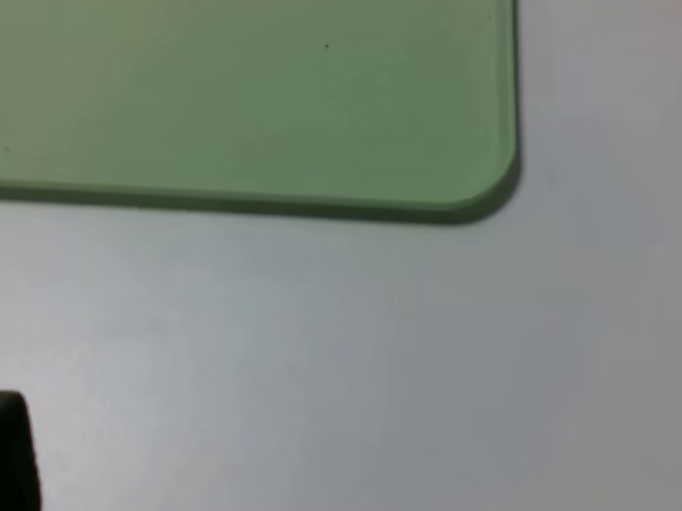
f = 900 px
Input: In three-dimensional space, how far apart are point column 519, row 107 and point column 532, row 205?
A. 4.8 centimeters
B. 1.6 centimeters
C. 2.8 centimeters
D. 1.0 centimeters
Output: A
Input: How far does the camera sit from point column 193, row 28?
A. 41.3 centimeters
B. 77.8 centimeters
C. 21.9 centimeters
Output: A
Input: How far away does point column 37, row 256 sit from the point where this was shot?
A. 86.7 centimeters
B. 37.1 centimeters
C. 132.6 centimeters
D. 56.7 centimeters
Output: B
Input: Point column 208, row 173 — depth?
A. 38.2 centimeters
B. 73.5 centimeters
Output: A
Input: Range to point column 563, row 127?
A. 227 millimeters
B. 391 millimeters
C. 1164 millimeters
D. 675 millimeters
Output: B
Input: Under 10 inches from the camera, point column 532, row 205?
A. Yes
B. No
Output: B
